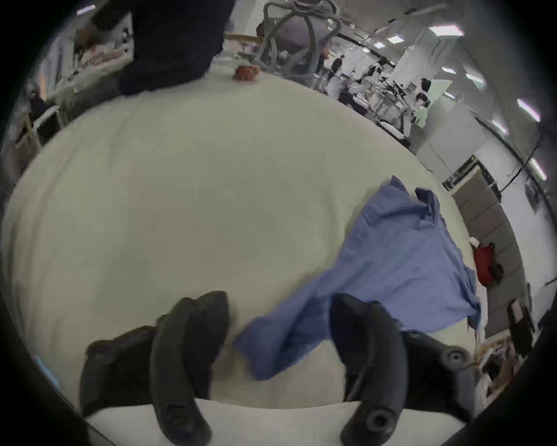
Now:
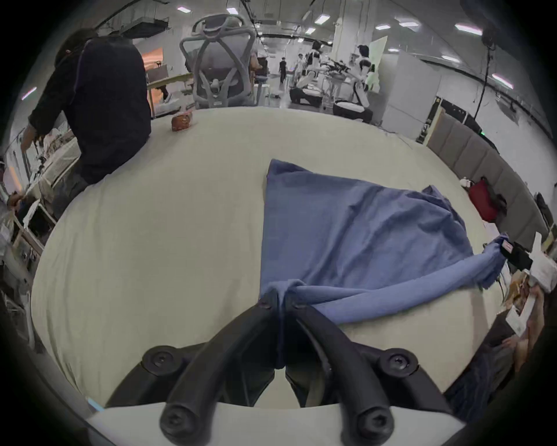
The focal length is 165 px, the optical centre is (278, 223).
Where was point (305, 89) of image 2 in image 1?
[355, 96]
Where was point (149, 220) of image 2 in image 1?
[196, 143]
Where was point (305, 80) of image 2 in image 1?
[357, 88]
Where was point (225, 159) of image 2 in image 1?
[294, 122]
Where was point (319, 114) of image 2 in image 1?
[373, 125]
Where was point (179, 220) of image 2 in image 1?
[238, 156]
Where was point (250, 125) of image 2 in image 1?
[315, 105]
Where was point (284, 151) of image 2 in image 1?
[349, 141]
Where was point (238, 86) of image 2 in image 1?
[303, 66]
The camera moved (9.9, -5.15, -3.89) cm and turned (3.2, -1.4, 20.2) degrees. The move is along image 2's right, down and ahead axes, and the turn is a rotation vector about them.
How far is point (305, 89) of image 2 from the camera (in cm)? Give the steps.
Same point in image 1: (355, 96)
Lens distortion: too large to triangulate
Depth by eye: about 240.1 cm
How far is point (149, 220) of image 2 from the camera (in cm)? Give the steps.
Same point in image 1: (196, 143)
Lens distortion: too large to triangulate
Depth by eye: about 25.2 cm
